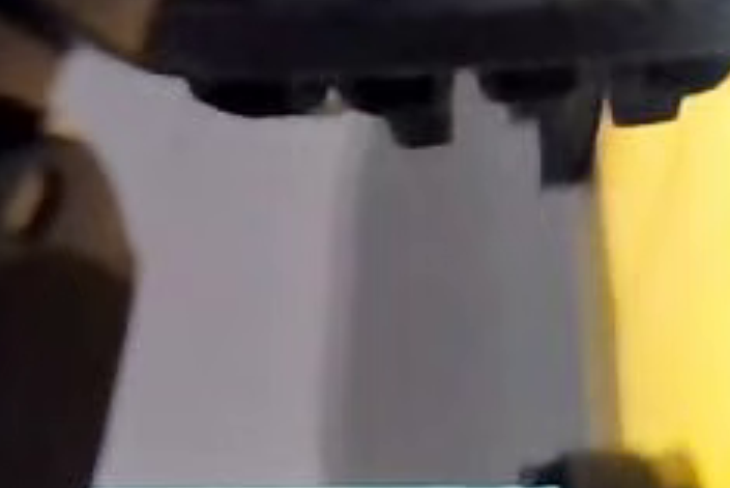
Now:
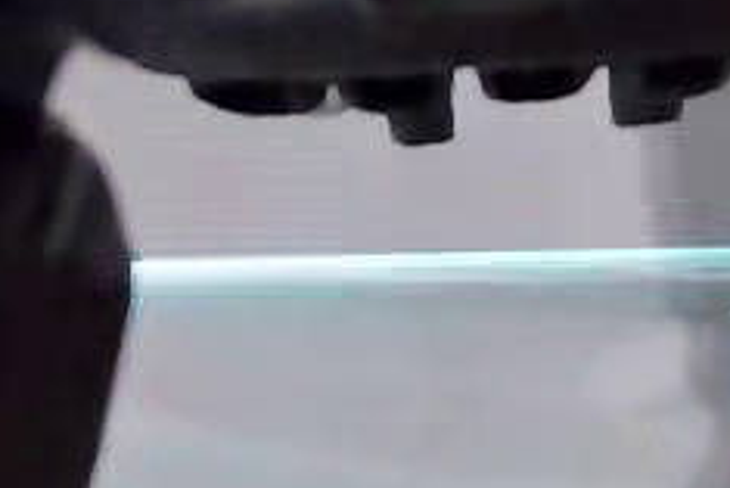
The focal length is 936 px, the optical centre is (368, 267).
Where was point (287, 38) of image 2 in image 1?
on the gripper
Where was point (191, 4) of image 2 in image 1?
on the gripper
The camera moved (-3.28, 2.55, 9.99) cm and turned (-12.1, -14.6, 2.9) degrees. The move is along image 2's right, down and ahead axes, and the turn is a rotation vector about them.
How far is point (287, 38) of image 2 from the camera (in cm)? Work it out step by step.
In image 1: it moves with the camera, so can't triangulate
Estimated depth ≈ 7.4 cm
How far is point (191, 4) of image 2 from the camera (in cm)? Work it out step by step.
In image 1: it moves with the camera, so can't triangulate
Estimated depth ≈ 6.8 cm
